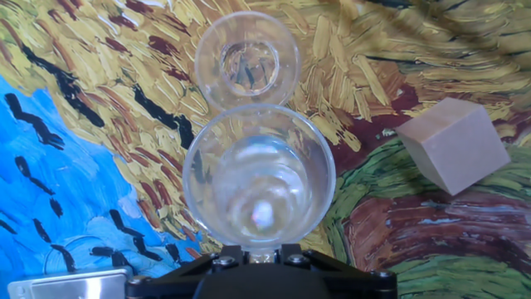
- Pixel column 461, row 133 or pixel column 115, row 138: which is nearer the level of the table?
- Pixel column 115, row 138
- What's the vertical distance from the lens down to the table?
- Approx. 36.2 cm
